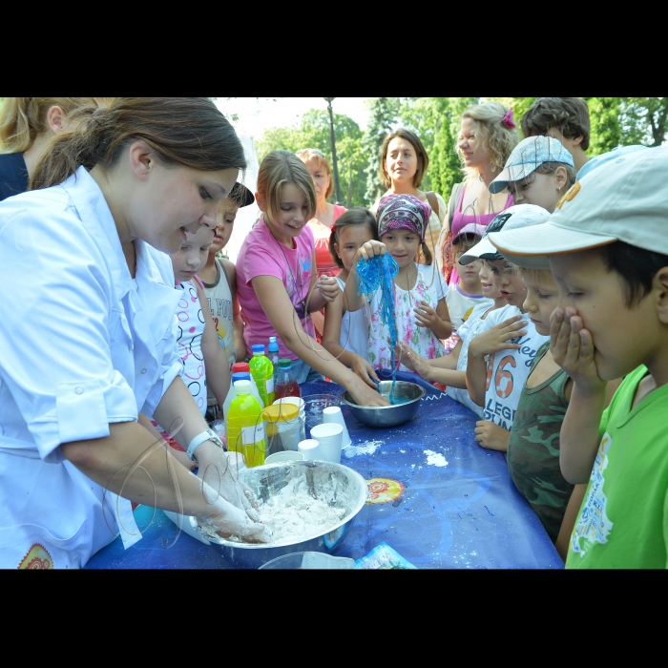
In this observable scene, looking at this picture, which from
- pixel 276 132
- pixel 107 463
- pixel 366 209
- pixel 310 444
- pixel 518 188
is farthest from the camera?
pixel 276 132

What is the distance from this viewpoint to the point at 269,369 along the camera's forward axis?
8.18ft

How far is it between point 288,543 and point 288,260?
2225mm

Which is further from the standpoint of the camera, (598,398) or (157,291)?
(157,291)

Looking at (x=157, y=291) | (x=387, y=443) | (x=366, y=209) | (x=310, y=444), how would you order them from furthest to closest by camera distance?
(x=366, y=209) → (x=387, y=443) → (x=310, y=444) → (x=157, y=291)

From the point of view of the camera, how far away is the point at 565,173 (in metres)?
2.69

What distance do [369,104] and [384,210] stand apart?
1332 mm

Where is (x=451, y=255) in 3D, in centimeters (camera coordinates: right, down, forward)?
(91, -61, 344)

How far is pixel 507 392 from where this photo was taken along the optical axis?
232 cm

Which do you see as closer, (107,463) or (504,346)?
(107,463)

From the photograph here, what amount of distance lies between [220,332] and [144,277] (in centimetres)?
156

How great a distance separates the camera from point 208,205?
1408mm

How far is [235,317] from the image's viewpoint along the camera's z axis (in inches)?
147

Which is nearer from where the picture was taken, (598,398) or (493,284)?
(598,398)

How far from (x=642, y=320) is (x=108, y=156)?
60.0 inches

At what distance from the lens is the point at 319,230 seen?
15.5ft

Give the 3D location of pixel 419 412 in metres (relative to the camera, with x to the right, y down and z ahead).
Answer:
(0.51, 0.47, 2.64)

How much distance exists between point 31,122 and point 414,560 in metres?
2.84

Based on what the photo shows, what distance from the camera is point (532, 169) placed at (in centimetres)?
272

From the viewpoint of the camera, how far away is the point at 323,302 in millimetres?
3367

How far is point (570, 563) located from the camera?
1331 mm

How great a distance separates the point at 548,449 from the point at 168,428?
5.13 ft

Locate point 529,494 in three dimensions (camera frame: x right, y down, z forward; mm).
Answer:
(798, 658, 1820)
